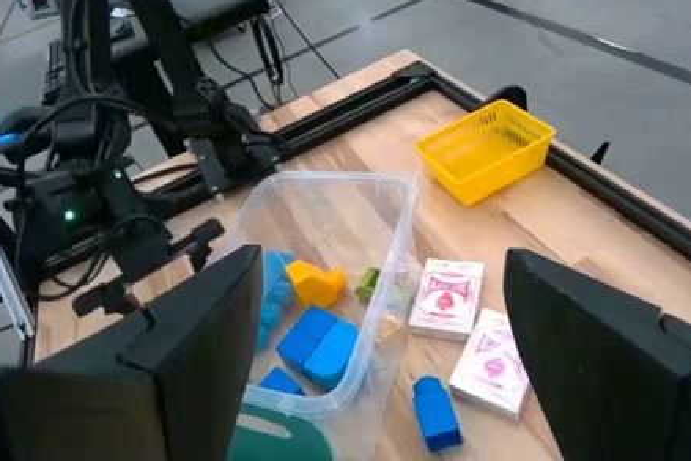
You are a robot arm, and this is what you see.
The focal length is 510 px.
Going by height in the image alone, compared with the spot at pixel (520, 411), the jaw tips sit higher.
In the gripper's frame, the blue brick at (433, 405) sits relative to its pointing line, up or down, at 29.6 cm down.
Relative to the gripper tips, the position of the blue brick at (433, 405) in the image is lower.
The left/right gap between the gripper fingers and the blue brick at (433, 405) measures 7.5 cm right.
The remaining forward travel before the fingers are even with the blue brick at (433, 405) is 26.3 cm.
